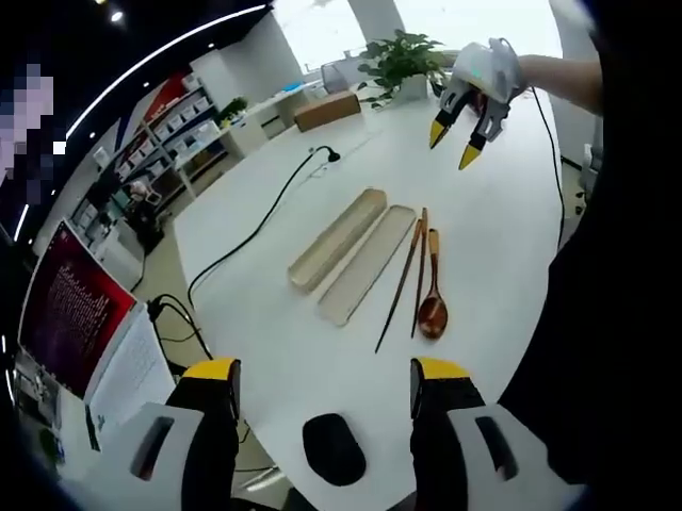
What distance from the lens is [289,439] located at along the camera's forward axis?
0.720 feet

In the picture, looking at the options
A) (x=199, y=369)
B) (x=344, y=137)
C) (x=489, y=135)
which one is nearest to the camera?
(x=199, y=369)

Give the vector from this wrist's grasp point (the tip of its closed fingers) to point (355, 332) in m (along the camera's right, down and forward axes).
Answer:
(0.030, 0.052, 0.169)

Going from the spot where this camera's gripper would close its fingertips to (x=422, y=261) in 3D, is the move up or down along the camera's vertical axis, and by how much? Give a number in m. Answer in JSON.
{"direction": "up", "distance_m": 0.044}

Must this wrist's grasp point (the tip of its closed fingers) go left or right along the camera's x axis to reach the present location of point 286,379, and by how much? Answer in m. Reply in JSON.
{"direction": "left", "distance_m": 0.066}

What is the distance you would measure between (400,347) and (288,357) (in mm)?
158

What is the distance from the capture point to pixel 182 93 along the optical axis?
9.242ft

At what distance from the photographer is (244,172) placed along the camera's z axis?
2.733 ft

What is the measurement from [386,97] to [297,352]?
1023 mm

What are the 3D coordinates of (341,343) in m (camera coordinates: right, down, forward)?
(0.009, 0.117, 0.290)

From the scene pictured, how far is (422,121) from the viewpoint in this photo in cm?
63.1

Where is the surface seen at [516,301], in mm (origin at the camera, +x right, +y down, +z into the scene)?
(249, 62, 230)

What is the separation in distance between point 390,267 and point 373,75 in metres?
0.933

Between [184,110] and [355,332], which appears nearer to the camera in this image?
[355,332]

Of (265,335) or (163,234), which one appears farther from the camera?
(163,234)

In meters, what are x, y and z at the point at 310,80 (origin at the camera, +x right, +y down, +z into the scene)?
(-0.443, -3.229, 3.171)

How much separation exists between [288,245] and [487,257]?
0.367 m

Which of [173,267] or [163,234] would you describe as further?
[163,234]

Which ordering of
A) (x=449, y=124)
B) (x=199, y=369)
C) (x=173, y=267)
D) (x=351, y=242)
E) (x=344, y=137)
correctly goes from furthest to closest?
(x=173, y=267) → (x=344, y=137) → (x=351, y=242) → (x=449, y=124) → (x=199, y=369)

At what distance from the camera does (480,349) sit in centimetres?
21.8

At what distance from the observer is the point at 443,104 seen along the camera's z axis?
24.4 centimetres

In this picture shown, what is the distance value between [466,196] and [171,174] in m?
5.141

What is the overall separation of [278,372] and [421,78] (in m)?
1.176

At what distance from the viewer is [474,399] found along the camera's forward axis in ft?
0.202

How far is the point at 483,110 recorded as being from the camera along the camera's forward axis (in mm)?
206

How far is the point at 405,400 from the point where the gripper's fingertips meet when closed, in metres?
0.172

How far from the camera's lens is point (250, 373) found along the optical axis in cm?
29.9
